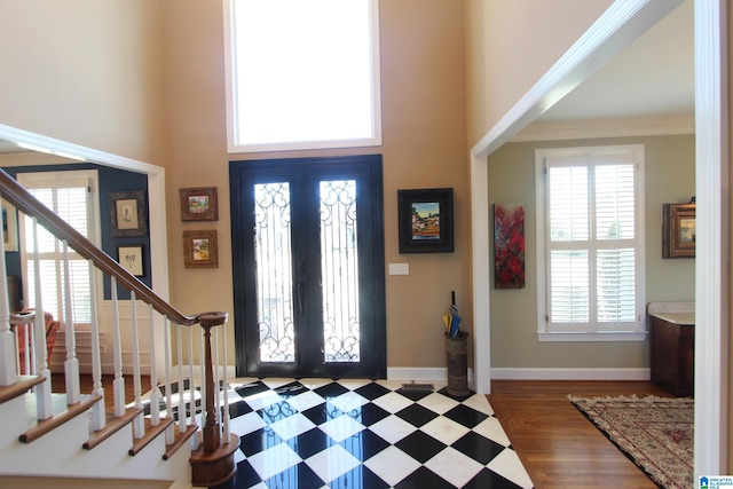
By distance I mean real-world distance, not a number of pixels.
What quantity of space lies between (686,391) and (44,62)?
5846 mm

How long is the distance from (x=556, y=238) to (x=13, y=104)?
14.8 ft

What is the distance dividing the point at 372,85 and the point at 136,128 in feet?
7.74

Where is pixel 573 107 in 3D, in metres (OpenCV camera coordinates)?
(1.87, -1.24, 2.73)

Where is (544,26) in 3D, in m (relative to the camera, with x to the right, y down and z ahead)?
(0.90, -1.10, 1.52)

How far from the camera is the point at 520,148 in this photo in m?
3.14

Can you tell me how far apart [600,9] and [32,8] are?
3.39 m

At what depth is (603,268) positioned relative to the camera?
313cm

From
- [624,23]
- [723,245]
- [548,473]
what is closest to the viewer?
[723,245]

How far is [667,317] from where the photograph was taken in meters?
2.91

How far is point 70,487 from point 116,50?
3.31 metres

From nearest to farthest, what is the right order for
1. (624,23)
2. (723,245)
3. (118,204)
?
(723,245) < (624,23) < (118,204)

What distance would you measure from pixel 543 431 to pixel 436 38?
3669mm

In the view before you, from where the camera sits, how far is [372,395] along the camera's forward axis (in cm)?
288

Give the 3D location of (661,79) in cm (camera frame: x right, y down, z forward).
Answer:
(226, -127, 231)

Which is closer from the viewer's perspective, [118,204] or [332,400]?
[332,400]

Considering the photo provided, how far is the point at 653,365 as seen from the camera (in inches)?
119

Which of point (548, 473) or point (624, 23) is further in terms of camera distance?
point (548, 473)

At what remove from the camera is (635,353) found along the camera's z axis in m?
3.10

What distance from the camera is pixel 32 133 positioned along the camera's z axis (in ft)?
6.66

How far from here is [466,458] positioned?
6.79 ft

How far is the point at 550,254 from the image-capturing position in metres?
3.16

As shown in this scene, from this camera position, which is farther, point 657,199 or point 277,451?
point 657,199
